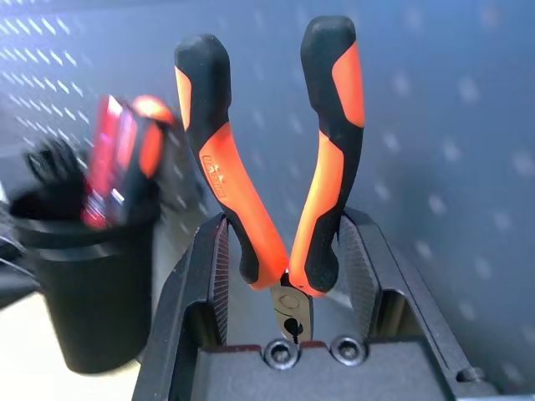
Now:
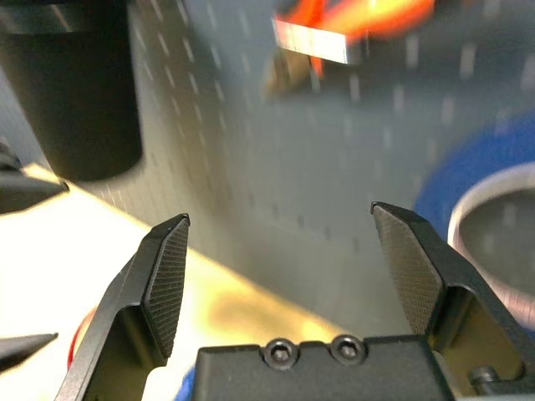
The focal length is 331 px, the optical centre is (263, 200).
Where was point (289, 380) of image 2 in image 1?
on the gripper
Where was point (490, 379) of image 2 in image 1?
on the gripper
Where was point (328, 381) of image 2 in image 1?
on the gripper
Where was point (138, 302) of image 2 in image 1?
on the gripper
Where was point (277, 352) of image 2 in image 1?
on the gripper
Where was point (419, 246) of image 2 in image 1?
on the gripper
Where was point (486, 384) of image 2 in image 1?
on the gripper
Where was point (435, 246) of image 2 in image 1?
on the gripper
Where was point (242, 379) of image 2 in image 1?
on the gripper
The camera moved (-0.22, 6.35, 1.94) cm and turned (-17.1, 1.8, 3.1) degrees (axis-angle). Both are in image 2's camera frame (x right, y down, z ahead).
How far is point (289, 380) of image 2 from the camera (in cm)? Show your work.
In image 1: it moves with the camera, so can't triangulate
Depth ≈ 6.0 cm
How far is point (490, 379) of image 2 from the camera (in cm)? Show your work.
In image 1: it moves with the camera, so can't triangulate
Depth ≈ 6.4 cm
